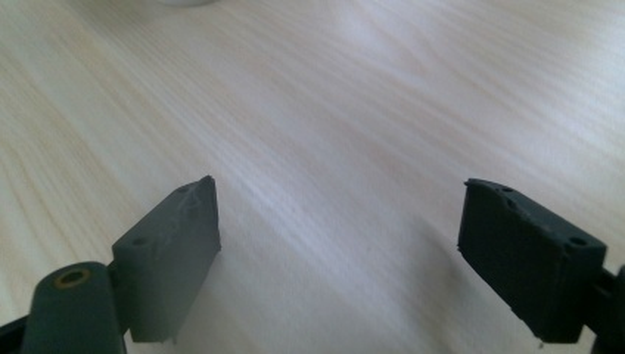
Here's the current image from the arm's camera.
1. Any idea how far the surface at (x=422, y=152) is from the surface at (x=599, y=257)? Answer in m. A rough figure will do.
~0.08 m.
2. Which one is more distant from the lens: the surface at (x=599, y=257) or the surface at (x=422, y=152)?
The surface at (x=422, y=152).
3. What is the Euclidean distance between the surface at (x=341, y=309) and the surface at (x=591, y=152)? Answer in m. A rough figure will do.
~0.13 m.
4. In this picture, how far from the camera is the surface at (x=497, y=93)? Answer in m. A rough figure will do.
~0.15 m.
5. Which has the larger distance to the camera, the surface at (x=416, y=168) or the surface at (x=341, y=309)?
The surface at (x=416, y=168).
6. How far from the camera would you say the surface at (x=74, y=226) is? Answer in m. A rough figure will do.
~0.11 m.
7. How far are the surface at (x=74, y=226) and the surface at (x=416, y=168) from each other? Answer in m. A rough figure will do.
~0.13 m.
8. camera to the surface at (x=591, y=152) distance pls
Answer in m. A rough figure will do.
~0.14 m.
